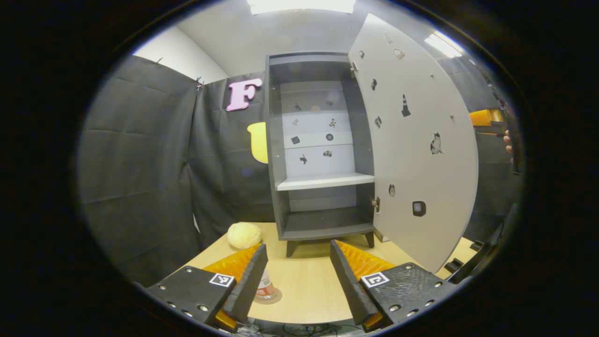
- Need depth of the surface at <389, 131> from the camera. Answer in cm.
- Maybe 38.3 cm.
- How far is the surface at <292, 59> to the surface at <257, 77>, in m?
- Around 0.748 m.
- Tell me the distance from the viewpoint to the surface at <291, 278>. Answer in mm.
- Roughly 418 mm from the viewpoint.
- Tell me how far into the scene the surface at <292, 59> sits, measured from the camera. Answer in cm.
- Roughly 51.9 cm from the viewpoint.
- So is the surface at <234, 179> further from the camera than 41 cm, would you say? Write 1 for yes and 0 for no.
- 1
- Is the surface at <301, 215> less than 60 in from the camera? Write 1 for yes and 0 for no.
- 1
